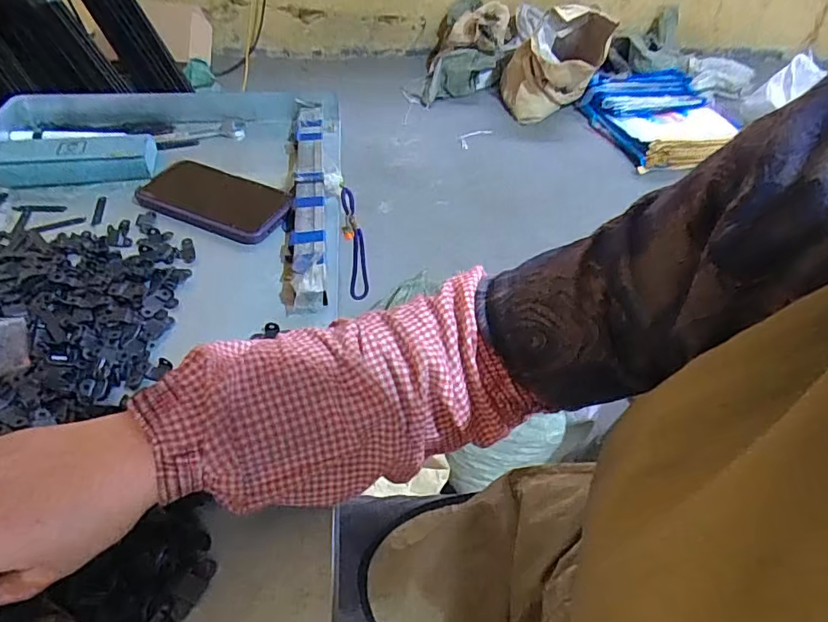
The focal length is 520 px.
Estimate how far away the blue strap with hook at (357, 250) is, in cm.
62.4
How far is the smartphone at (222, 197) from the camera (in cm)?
55.5
